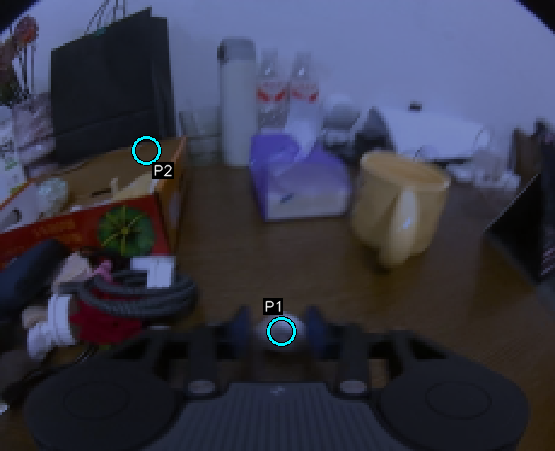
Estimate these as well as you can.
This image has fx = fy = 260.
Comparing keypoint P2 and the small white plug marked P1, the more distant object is keypoint P2.
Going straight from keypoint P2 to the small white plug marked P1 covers 14.6in.
